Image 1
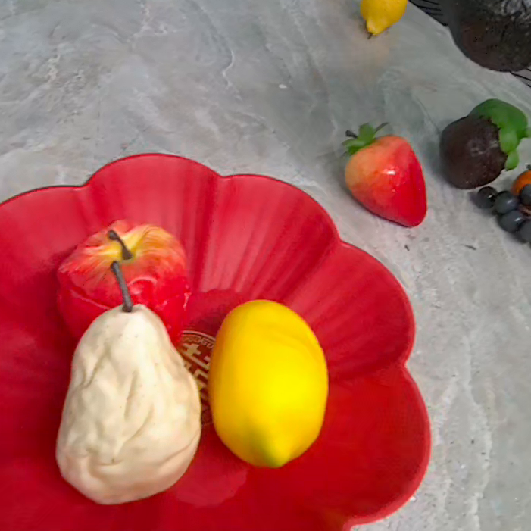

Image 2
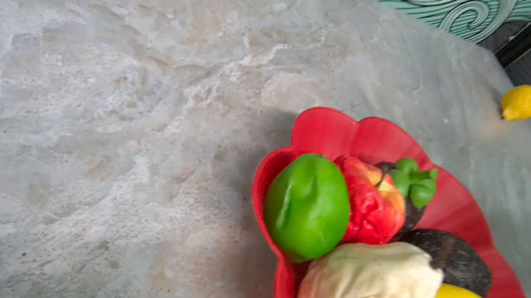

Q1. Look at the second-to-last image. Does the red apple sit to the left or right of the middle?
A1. left

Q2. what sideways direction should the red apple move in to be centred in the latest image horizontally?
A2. left

